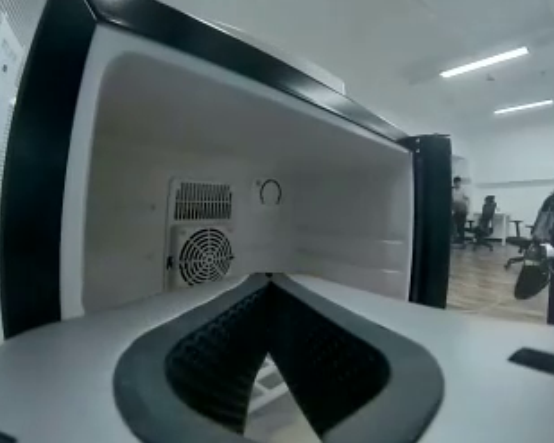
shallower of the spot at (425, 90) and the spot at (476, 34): the spot at (476, 34)
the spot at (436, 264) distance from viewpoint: 0.4 m
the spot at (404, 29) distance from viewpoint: 2.9 m
